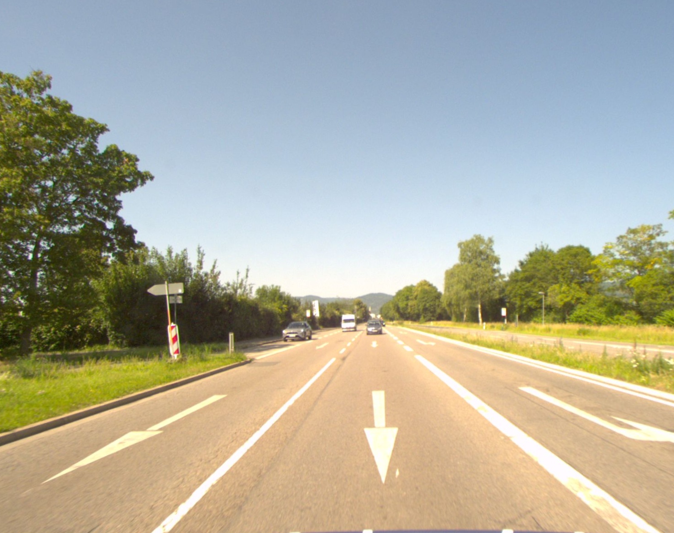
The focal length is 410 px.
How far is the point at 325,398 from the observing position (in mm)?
8690

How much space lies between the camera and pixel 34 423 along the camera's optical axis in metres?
6.84

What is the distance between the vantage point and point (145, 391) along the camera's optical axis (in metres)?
9.93

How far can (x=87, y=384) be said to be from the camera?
421 inches

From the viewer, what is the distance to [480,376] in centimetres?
1093

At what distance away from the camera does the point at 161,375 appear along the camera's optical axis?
12.3m

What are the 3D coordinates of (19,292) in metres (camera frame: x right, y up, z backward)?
(-12.48, -1.19, -17.50)

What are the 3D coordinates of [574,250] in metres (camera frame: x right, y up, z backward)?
(38.87, 2.50, -65.31)

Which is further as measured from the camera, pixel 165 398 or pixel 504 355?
pixel 504 355

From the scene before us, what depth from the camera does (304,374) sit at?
12775 millimetres

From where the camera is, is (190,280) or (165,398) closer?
(165,398)

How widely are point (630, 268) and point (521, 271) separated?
2315 centimetres

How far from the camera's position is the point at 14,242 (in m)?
18.4

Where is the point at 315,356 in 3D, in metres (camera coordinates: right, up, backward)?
(-0.94, -4.37, -19.68)

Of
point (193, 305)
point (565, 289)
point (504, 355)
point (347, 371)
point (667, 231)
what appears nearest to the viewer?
point (347, 371)

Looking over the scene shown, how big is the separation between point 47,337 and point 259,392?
1997 centimetres

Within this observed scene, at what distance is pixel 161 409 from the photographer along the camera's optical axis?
8.24m

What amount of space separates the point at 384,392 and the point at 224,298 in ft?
84.4

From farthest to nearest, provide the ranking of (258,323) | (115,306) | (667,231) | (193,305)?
1. (667,231)
2. (258,323)
3. (193,305)
4. (115,306)

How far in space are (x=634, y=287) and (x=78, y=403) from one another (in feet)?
187

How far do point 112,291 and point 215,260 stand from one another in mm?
6519

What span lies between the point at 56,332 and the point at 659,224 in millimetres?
59204

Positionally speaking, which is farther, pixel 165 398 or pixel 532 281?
pixel 532 281
